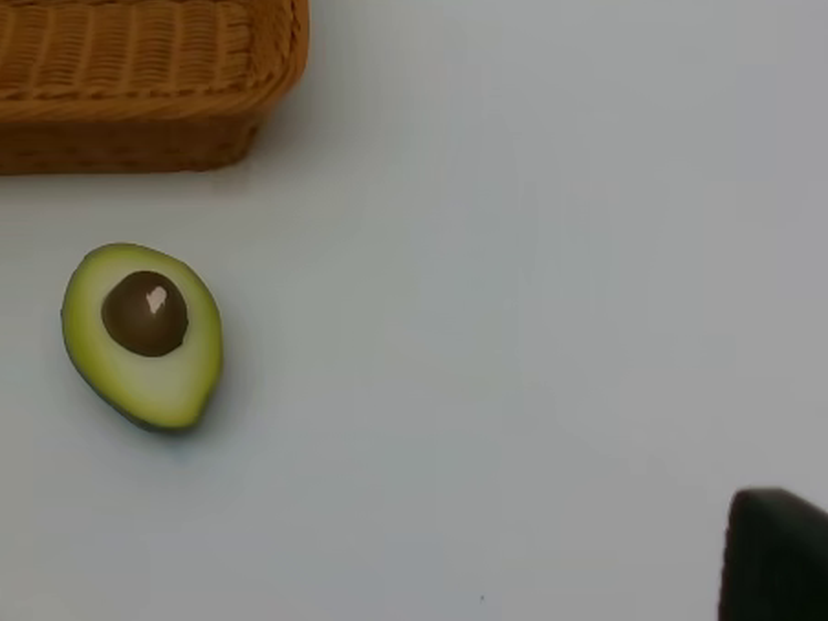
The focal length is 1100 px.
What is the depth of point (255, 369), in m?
0.477
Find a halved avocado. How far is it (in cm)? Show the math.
Position in the image: (145, 334)
Endpoints: (64, 295), (221, 374)
Span in the image = sqrt((221 - 64)^2 + (374 - 295)^2) = 176 px
True span: about 7.3 cm
Depth = focal length * true span / span in the image = 1100 * 7.3 / 176 = 45.6 cm
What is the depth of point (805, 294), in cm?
48.4
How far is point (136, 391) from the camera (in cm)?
43.4
